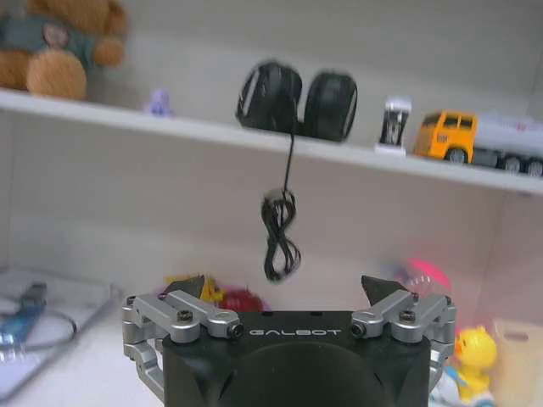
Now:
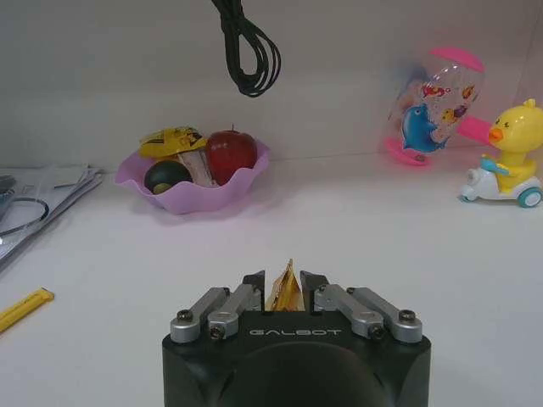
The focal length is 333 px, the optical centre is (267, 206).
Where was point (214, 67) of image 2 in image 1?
[241, 233]
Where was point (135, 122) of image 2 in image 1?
[164, 260]
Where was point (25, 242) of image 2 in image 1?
[48, 360]
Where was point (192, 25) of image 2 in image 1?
[233, 201]
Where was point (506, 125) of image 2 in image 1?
[464, 343]
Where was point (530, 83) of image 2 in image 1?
[487, 299]
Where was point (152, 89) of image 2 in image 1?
[187, 238]
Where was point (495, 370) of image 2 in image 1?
out of view
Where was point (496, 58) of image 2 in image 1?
[461, 273]
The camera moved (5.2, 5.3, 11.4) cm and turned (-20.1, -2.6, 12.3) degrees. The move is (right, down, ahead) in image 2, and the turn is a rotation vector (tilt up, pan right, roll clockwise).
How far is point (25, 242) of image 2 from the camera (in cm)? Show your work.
Match in image 1: (48, 360)
Lens distortion: small
Without the rotation = (48, 360) rotated by (20.1, 2.6, -12.3) degrees = (112, 267)
Shift in x = 112 − 25 = 87 px
Pixels from centre = 112 − 267 = -155 px
Depth = (focal length × move right − pixels from centre × move ahead) ÷ shift = (333 × 5.2 − (-155) × 11.4) ÷ 87 = (1731.6 − (-1767)) ÷ 87 = 3498.6 ÷ 87 = 40.2 cm
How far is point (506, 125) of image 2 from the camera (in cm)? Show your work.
Match in image 1: (464, 343)
Lens distortion: small
Without the rotation = (464, 343) rotated by (20.1, 2.6, -12.3) degrees = (485, 178)
Shift in y = 178 − 125 = 53 px
Pixels from centre = 178 − 206 = -28 px
Depth = (focal length × move down − pixels from centre × move ahead) ÷ shift = (333 × 5.3 − (-28) × 11.4) ÷ 53 = (1764.9 − (-319.2)) ÷ 53 = 2084.1 ÷ 53 = 39.3 cm
